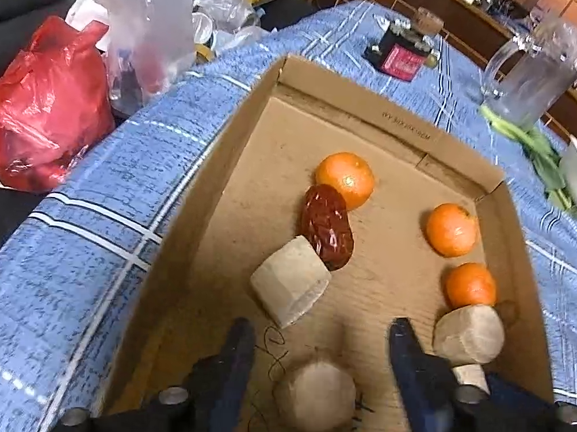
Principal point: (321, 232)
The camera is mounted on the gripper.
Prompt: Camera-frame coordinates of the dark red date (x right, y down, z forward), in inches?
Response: (0.1, -0.3, 6.5)

